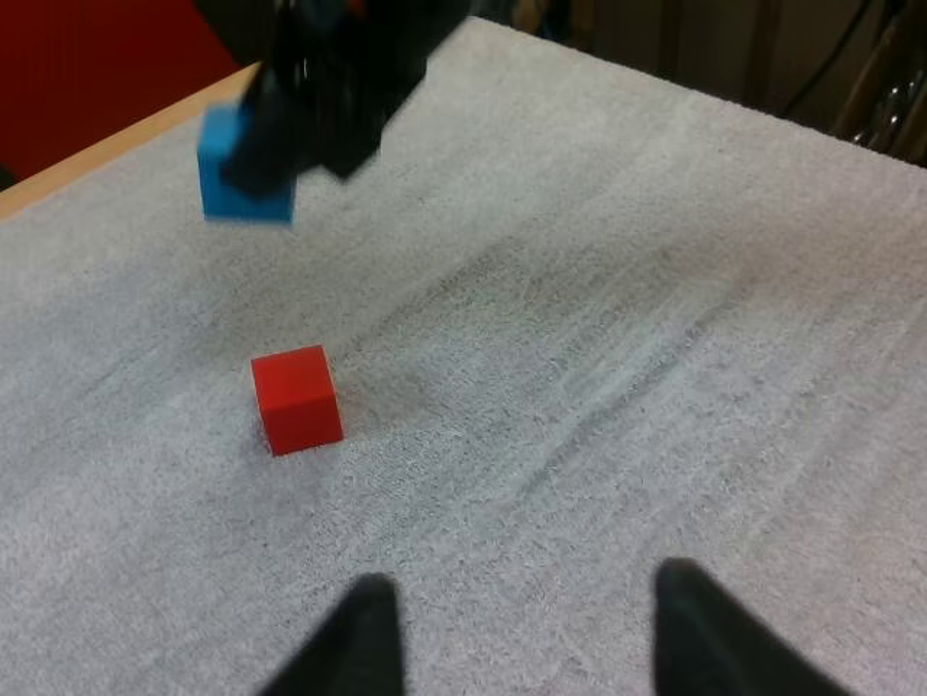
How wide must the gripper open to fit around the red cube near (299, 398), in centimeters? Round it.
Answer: About 4 centimeters across.
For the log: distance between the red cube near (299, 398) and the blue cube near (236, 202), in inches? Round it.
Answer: About 4 inches apart.
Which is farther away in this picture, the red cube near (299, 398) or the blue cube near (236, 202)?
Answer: The red cube lies farther out.
